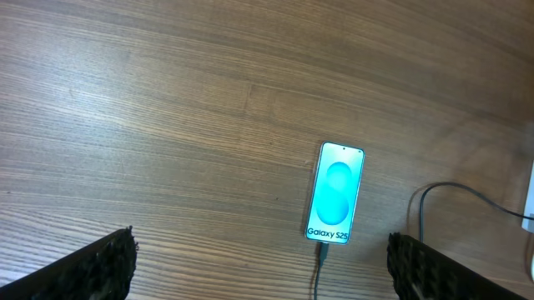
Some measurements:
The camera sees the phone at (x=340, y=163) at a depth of 15.8 in.
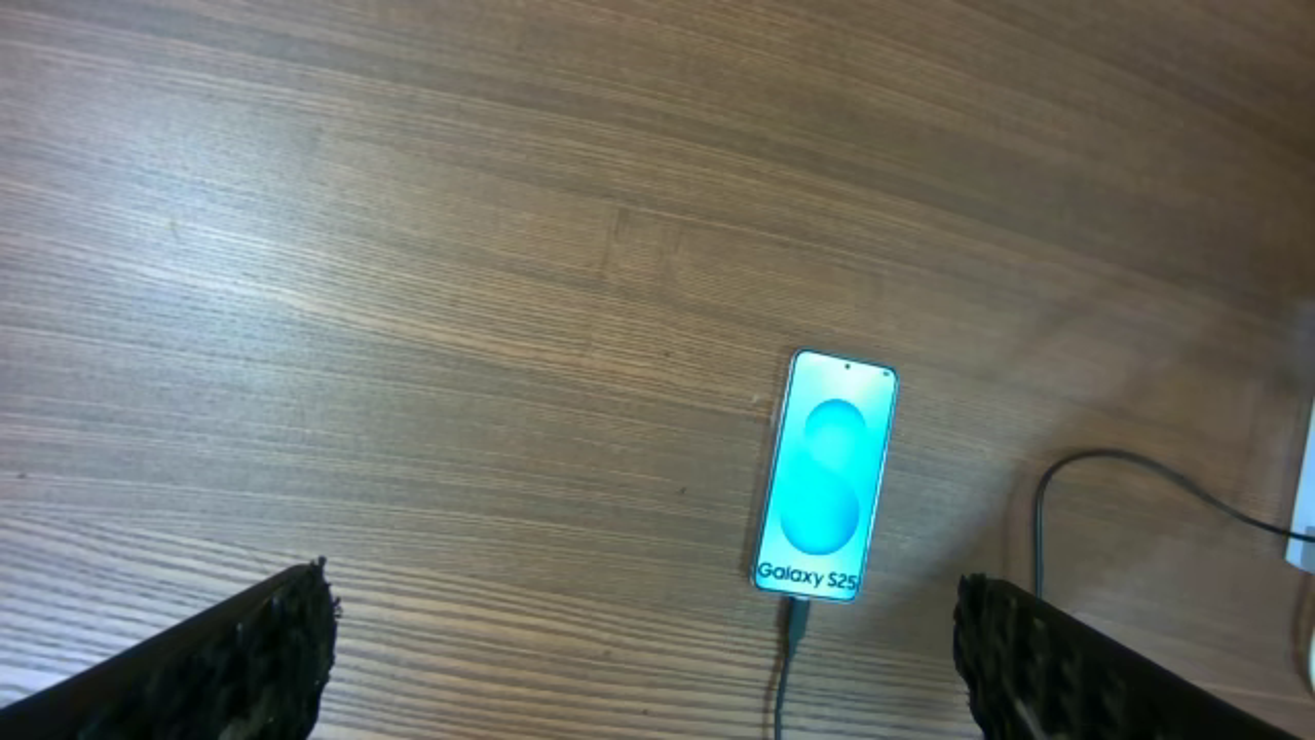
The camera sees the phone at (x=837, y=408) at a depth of 15.8 in.
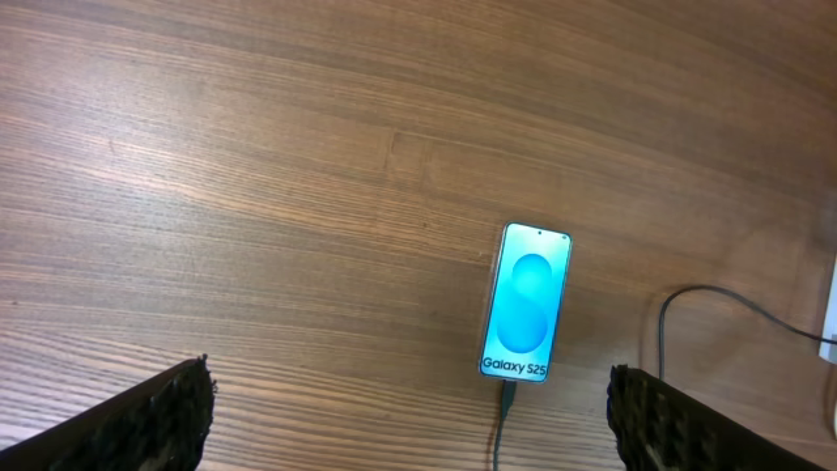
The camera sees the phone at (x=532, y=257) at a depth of 15.8 in.
